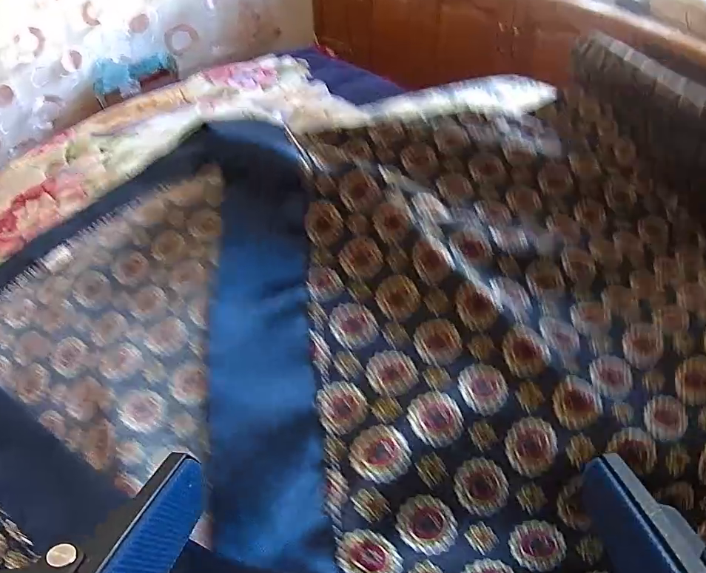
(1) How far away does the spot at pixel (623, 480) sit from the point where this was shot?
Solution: 3.1 in
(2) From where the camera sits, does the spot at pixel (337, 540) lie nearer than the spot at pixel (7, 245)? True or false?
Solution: True
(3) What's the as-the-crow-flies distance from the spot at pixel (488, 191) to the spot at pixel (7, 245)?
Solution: 35.2 in
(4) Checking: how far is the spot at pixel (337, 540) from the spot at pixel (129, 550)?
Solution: 2.2 in
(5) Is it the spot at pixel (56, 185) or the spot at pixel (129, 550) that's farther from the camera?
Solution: The spot at pixel (56, 185)
